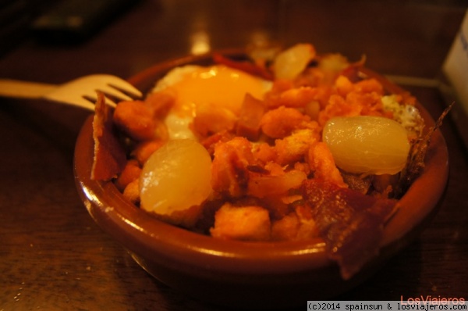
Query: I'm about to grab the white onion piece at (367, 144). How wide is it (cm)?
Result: roughly 2.1 centimetres
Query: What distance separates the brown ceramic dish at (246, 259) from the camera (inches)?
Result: roughly 6.3 inches
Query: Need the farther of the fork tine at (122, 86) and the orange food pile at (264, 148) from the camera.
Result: the fork tine
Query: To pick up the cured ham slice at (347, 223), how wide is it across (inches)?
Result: roughly 1.2 inches
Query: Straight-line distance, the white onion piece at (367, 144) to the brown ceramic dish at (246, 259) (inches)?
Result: roughly 2.5 inches
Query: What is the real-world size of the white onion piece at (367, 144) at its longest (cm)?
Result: roughly 3.2 centimetres
